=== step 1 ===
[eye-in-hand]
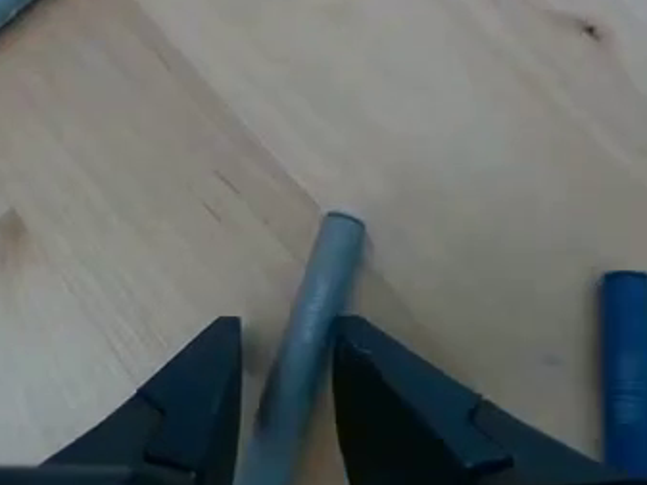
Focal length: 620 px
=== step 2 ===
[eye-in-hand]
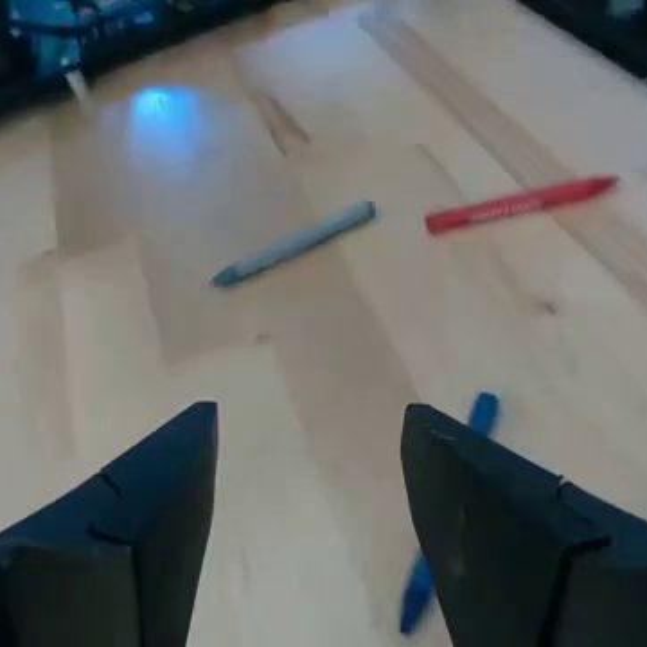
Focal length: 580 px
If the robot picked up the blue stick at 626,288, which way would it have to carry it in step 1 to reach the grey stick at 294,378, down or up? Down
